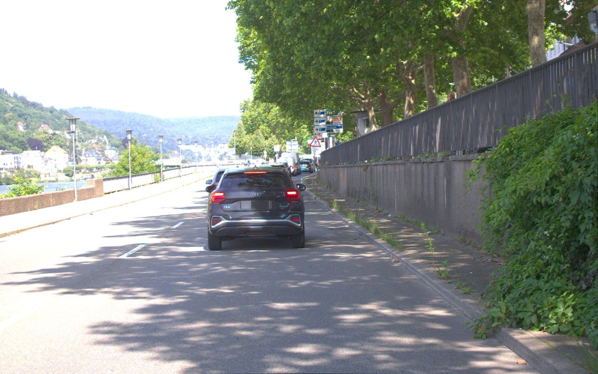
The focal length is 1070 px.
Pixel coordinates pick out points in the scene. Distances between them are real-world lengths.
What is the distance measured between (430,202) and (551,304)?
13822 millimetres

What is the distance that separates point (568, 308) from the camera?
8.51 metres

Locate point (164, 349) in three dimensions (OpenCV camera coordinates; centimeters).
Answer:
(-112, 139, 902)

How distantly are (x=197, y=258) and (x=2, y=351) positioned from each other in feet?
29.7

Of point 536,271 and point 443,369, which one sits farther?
point 536,271

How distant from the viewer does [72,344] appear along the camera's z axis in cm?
936

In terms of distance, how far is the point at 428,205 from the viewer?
22716mm

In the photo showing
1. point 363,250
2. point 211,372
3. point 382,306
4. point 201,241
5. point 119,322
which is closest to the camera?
point 211,372

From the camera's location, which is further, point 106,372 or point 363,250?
point 363,250

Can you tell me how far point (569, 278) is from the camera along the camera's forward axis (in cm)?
957

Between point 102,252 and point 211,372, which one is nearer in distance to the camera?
point 211,372

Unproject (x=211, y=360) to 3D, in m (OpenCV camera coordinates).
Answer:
(-0.68, 1.40, 8.51)

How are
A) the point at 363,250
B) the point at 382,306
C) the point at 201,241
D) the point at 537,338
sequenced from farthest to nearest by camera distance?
1. the point at 201,241
2. the point at 363,250
3. the point at 382,306
4. the point at 537,338

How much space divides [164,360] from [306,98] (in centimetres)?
6398

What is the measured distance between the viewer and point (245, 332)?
994 centimetres

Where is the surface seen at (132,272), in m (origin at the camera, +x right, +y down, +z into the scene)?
(-2.44, 1.32, 15.78)

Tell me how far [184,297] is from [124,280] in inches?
90.4

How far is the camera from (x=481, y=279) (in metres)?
12.7

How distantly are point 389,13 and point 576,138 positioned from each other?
87.2ft

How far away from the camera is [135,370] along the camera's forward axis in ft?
26.8

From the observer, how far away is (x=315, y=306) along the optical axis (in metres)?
11.8

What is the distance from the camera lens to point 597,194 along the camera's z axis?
335 inches

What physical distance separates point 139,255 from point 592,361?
13.1m
